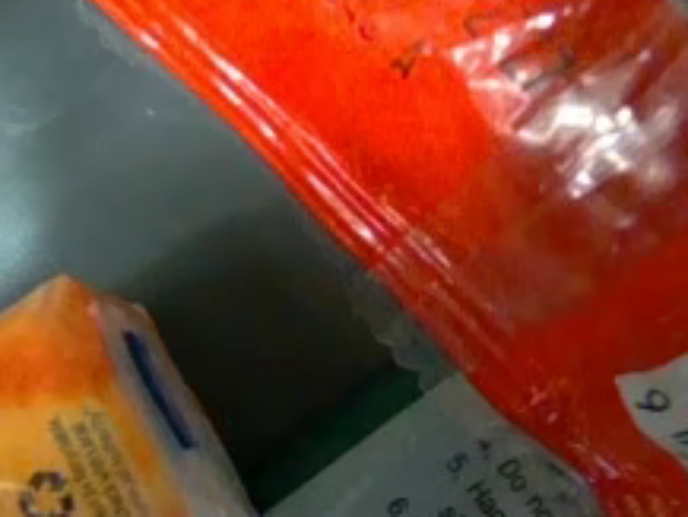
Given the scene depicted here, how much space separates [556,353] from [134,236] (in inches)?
1.59

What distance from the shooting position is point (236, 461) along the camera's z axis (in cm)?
10.2

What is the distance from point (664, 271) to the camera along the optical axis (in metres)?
0.080

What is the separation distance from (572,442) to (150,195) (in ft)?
0.144

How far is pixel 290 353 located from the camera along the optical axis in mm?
101

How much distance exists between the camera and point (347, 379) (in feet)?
0.331

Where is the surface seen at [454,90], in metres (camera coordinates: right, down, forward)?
(0.008, -0.013, 0.083)

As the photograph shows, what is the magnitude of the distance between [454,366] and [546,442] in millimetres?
11

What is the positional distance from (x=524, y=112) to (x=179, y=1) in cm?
3.0

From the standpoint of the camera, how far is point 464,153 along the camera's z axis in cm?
8.4

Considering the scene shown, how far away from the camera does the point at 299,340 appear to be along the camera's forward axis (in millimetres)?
101

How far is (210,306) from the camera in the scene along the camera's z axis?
0.329ft

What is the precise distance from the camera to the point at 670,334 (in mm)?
80

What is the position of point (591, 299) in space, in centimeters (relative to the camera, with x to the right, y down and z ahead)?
(1.8, 0.3, 8.2)

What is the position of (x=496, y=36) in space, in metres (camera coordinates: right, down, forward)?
(0.011, -0.016, 0.082)

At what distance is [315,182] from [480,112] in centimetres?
1.4

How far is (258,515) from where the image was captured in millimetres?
98
